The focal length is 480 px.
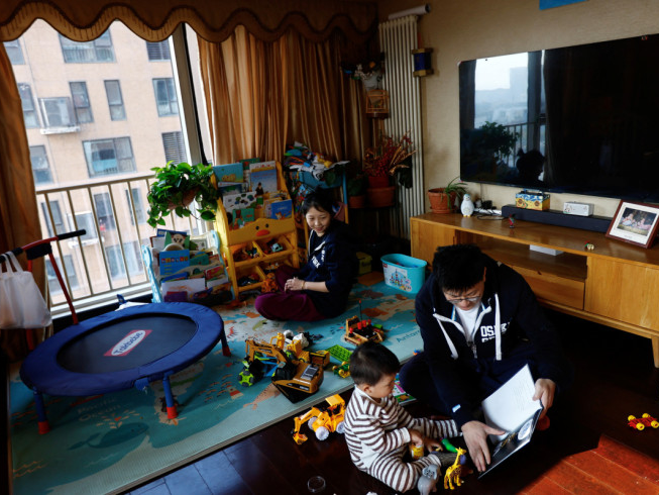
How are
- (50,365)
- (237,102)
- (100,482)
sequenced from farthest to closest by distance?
(237,102)
(50,365)
(100,482)

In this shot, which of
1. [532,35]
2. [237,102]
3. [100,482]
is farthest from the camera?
[237,102]

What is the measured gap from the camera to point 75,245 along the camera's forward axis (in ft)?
14.1

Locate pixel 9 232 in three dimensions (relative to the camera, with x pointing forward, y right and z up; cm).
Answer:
(315, -205, 9)

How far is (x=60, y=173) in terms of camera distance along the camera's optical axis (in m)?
3.85

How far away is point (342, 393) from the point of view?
2.45 metres

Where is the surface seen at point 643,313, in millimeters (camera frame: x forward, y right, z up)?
(2476, 1633, -344)

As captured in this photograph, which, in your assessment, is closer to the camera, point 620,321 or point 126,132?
point 620,321

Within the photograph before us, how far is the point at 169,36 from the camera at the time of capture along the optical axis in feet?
11.4

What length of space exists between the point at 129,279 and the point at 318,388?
231 centimetres

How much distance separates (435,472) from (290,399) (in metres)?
0.89

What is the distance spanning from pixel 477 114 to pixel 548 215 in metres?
0.95

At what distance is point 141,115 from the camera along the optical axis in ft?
13.7

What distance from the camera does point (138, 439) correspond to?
7.32ft

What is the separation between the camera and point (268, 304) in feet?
10.3

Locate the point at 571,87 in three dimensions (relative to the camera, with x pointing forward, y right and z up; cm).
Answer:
(300, 152, 100)

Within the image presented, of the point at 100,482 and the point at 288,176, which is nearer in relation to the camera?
the point at 100,482

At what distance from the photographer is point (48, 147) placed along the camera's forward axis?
3792 mm

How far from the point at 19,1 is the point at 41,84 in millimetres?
837

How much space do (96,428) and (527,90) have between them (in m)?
3.26

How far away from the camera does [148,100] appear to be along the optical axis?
13.5 ft

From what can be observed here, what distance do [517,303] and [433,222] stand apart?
1.73 m

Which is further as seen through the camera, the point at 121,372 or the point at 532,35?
the point at 532,35
